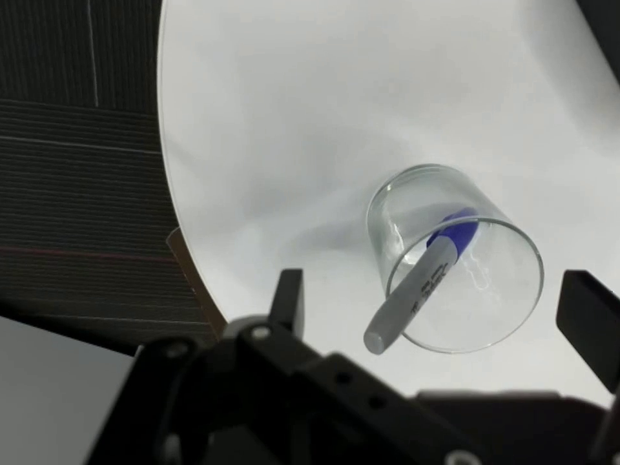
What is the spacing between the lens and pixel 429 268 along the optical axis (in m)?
0.252

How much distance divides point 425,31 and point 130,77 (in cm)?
78.6

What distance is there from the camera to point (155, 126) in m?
0.959

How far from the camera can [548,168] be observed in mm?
304

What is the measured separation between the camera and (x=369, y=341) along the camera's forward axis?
22.5 cm

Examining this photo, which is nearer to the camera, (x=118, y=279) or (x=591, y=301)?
(x=591, y=301)

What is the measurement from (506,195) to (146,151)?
2.707 feet

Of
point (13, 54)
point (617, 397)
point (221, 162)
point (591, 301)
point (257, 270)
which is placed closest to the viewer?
point (617, 397)

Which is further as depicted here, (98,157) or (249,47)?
(98,157)

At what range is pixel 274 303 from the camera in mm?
132

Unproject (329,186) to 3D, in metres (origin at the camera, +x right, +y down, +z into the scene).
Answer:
(0.013, -0.029, 0.304)

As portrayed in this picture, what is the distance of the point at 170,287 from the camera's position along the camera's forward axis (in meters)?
1.138

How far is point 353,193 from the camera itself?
0.307 metres

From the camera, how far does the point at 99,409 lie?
1079 millimetres

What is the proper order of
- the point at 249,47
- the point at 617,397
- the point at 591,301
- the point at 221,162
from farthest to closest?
1. the point at 221,162
2. the point at 249,47
3. the point at 591,301
4. the point at 617,397

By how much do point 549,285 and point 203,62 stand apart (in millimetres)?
287

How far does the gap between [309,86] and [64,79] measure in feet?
2.663

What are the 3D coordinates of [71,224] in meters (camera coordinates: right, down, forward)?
(-0.510, -0.017, 1.054)

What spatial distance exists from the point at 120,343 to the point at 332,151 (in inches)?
42.58

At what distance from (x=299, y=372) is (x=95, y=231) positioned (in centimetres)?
107.5

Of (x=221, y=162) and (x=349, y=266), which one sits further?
(x=349, y=266)

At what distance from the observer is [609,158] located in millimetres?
302

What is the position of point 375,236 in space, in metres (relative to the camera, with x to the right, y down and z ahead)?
(0.043, 0.002, 0.310)
